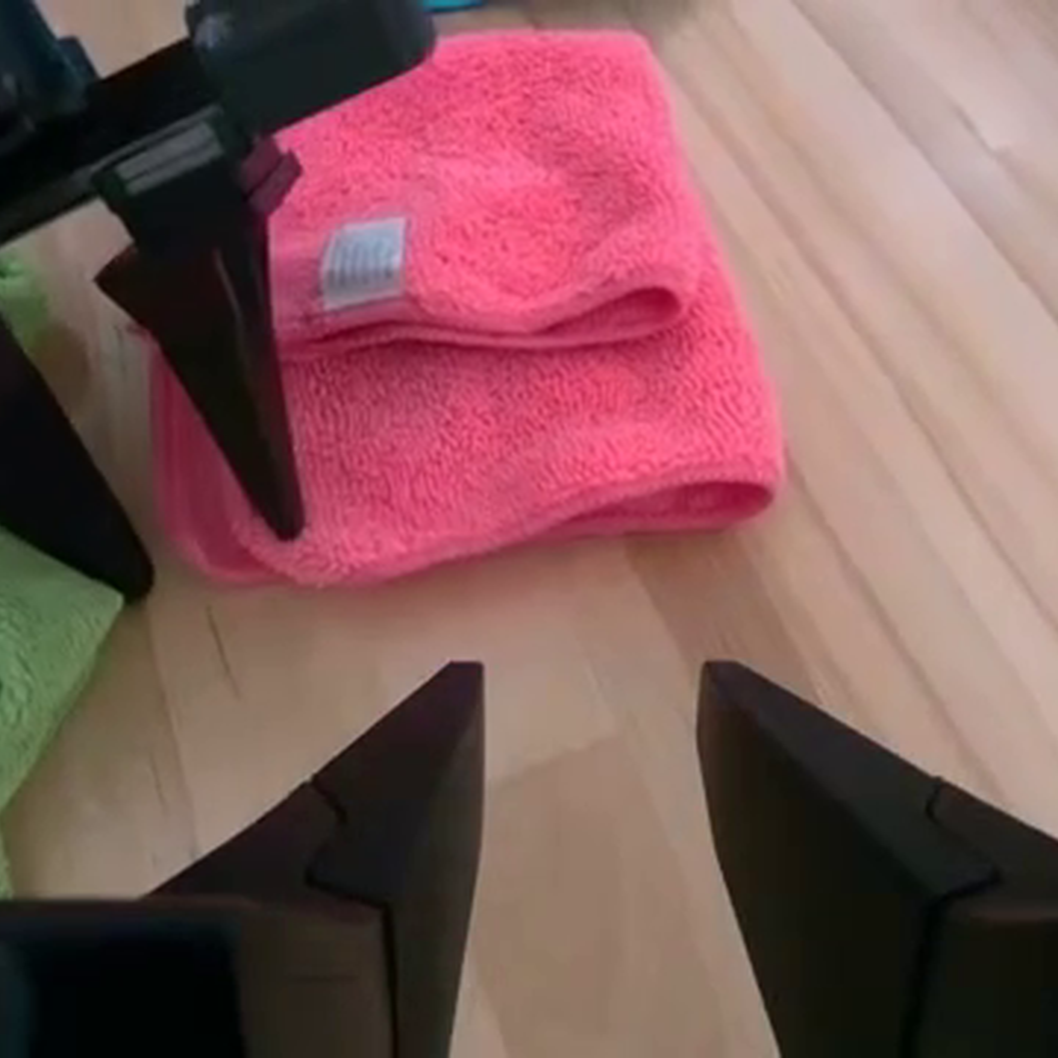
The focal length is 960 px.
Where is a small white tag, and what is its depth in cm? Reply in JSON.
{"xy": [362, 260], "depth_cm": 23.1}
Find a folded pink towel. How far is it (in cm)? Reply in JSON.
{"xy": [468, 339], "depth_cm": 23.6}
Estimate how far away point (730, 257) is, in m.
0.273
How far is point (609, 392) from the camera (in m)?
0.229
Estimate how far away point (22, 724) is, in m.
0.179
